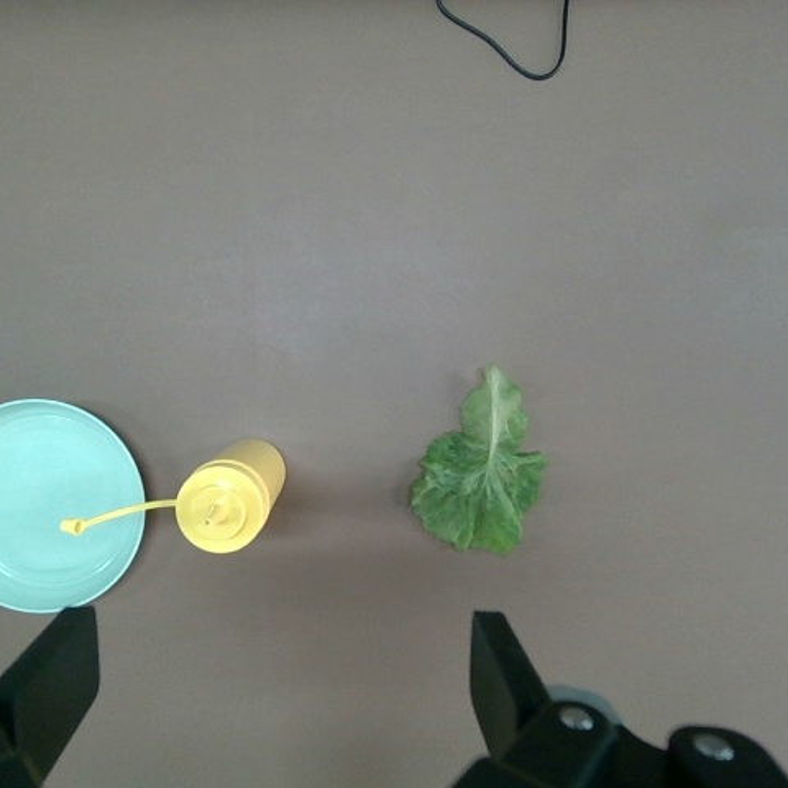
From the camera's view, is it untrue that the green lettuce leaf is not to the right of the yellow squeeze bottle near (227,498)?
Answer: yes
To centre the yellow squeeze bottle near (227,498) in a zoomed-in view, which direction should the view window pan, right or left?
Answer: left
